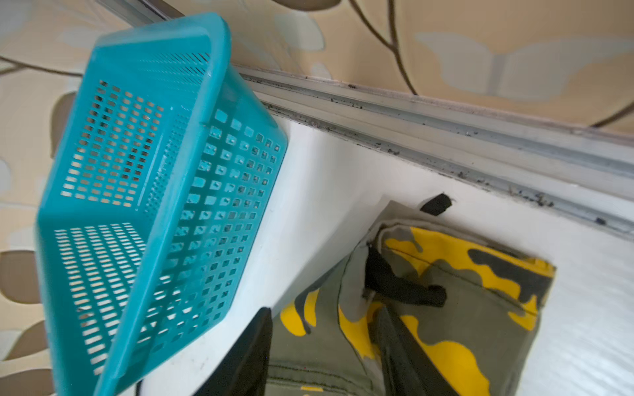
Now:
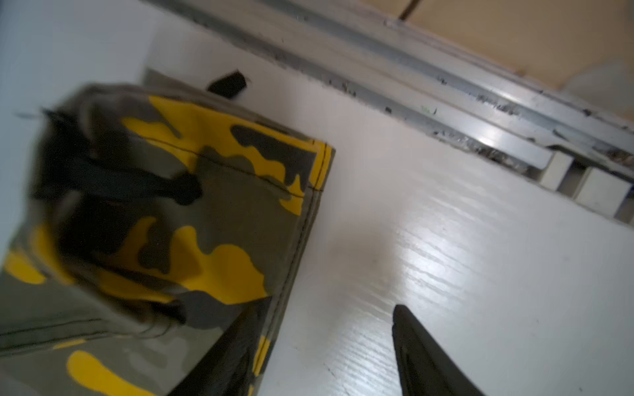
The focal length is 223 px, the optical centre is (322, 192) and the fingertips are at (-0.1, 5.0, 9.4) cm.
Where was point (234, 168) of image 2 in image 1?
[462, 278]
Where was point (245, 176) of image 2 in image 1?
[474, 287]
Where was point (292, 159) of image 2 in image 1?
[529, 282]
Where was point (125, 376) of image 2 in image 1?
out of view
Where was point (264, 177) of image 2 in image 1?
[492, 289]
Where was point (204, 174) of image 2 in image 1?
[434, 279]
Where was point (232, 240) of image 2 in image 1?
[459, 339]
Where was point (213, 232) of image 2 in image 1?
[440, 328]
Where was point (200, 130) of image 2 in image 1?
[440, 249]
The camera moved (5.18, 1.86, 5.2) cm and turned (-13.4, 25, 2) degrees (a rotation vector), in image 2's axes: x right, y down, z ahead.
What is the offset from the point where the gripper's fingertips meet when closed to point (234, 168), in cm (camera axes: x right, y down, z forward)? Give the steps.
Match in image 1: (462, 278)
Lens distortion: small
With the camera's turn undone = (462, 278) rotated by (13.4, -25, -2) degrees = (347, 211)
Disparity in x = 347 − 234 = 113 px
Pixels from centre = 347 − 322 = 25 px
Depth = (focal length × move right − pixels from centre × move ahead) / disparity = (223 × 5.18 − 25 × 5.2) / 113 = (1155.14 − 130) / 113 = 1025.14 / 113 = 9.1 cm
Right of the camera = (x − centre x) × depth / focal length = (234 − 322) × 9.1 / 223 = -3.6 cm
Down from the camera = (y − centre y) × depth / focal length = (168 − 192) × 9.1 / 223 = -1.0 cm
From the fingertips = (right, down, depth) − fingertips = (-3.6, -1.0, 9.1) − (-0.1, 5.0, 9.4) = (-3.5, -6.0, -0.3) cm
If I closed now, would that point be between the fingertips? no
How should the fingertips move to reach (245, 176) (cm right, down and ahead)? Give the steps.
Match in image 1: (474, 287)
Lens distortion: small
With the camera's turn undone = (474, 287) rotated by (13.4, -25, -2) degrees = (355, 217)
Disparity in x = 355 − 245 = 110 px
Pixels from centre = 355 − 322 = 33 px
Depth = (focal length × move right − pixels from centre × move ahead) / disparity = (223 × 5.18 − 33 × 5.2) / 110 = (1155.14 − 171.6) / 110 = 983.54 / 110 = 8.9 cm
Right of the camera = (x − centre x) × depth / focal length = (245 − 322) × 8.9 / 223 = -3.1 cm
Down from the camera = (y − centre y) × depth / focal length = (176 − 192) × 8.9 / 223 = -0.6 cm
From the fingertips = (right, down, depth) − fingertips = (-3.1, -0.6, 8.9) − (-0.1, 5.0, 9.4) = (-3.0, -5.6, -0.5) cm
If I closed now, would that point be between the fingertips? no
